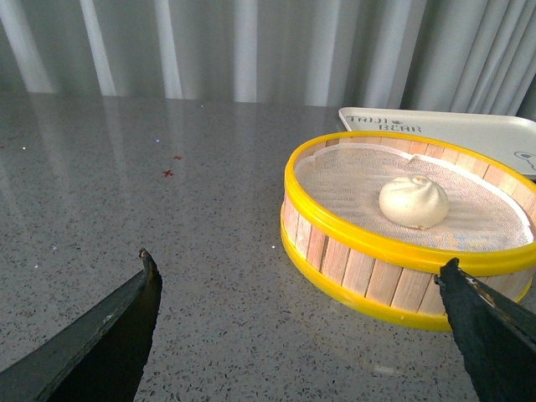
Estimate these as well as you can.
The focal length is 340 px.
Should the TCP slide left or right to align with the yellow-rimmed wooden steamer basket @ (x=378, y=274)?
In the photo, the yellow-rimmed wooden steamer basket @ (x=378, y=274) is found to the right of the gripper.
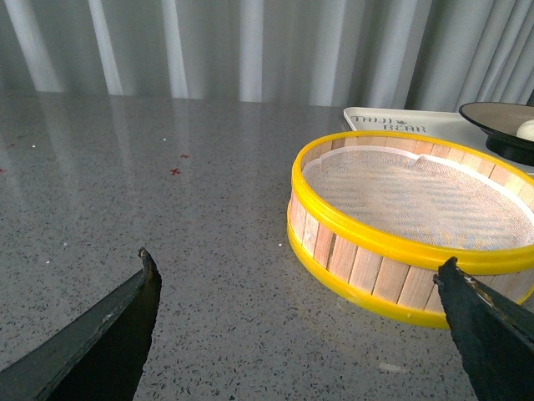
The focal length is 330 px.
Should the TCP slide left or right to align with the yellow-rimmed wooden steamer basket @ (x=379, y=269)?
In the photo, the yellow-rimmed wooden steamer basket @ (x=379, y=269) is found to the right of the gripper.
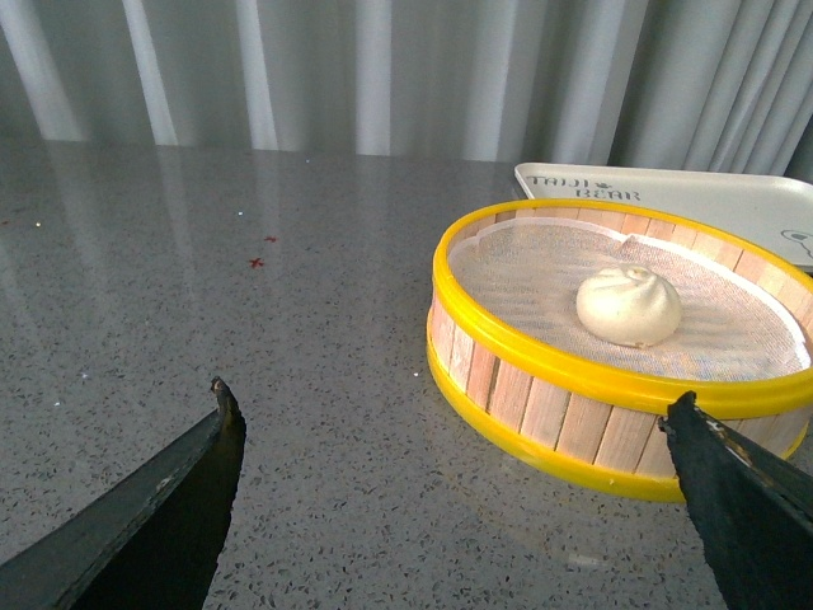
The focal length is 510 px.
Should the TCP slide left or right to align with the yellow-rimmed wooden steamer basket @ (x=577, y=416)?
In the photo, the yellow-rimmed wooden steamer basket @ (x=577, y=416) is found to the right of the gripper.
